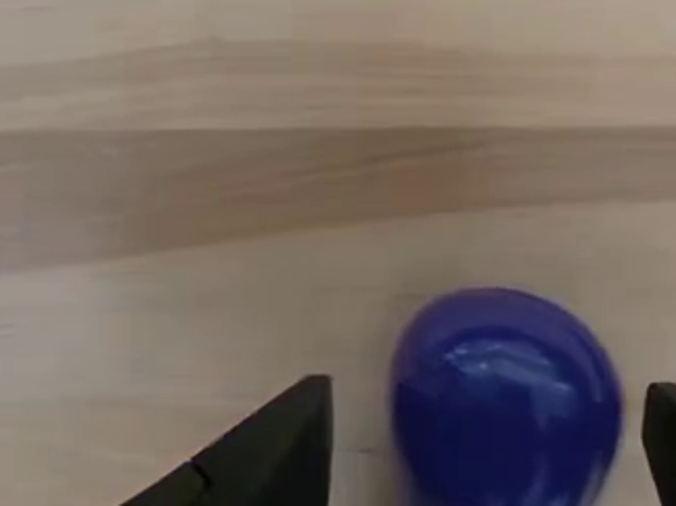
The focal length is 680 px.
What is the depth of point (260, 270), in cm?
11.6
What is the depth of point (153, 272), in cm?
11.6
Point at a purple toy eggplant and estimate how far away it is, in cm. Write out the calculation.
Location: (505, 389)
Edges: (402, 472), (592, 500)
Apparent size = √((592 − 402)² + (500 − 472)²) = 192 px
Actual size ≈ 2.9 cm
Distance = focal length × actual size / apparent size = 680 × 2.9 / 192 = 10.3 cm
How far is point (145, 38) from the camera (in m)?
0.107
